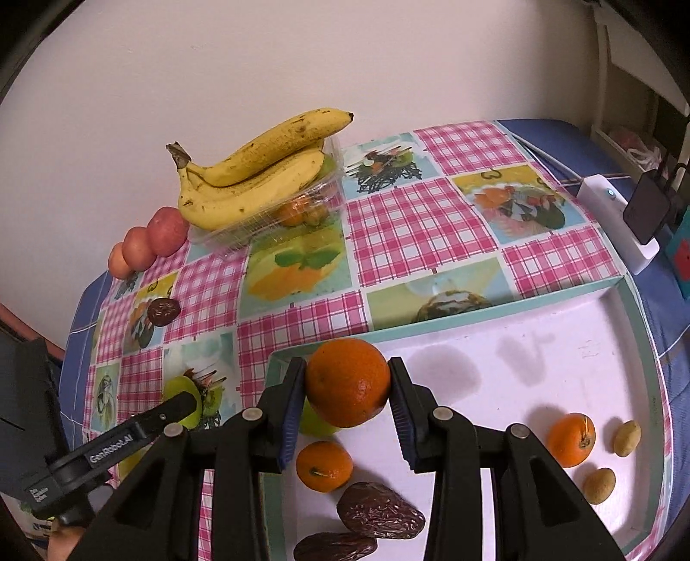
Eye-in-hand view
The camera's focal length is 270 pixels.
depth to the surface at column 177, row 354 ... 25 cm
the surface at column 488, row 299 z distance from camera ... 18 cm
measured depth of the surface at column 305, row 220 ... 26 cm
the surface at column 320, row 237 z-depth ... 26 cm
the surface at column 405, row 193 distance from viewpoint ... 26 cm
the surface at column 373, row 296 camera range ... 20 cm
